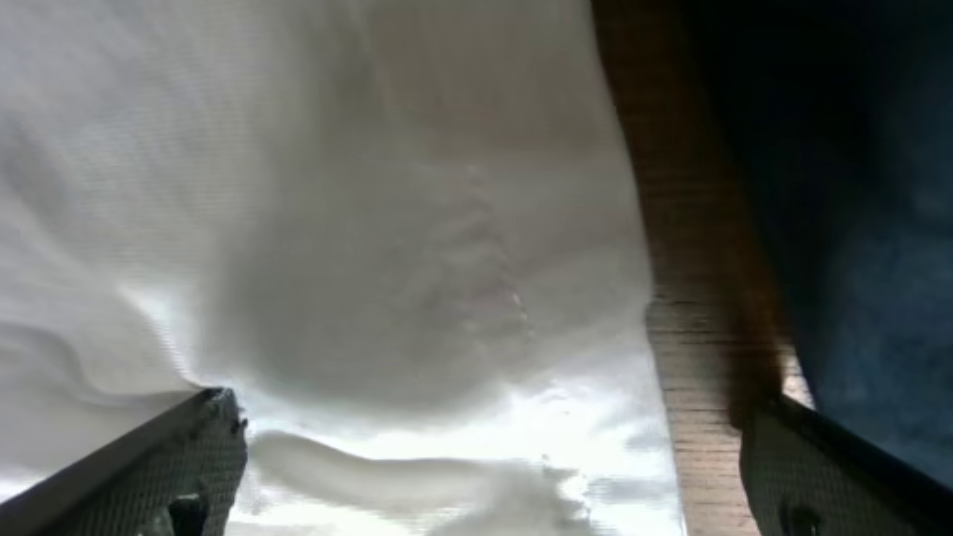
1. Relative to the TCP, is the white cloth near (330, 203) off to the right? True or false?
False
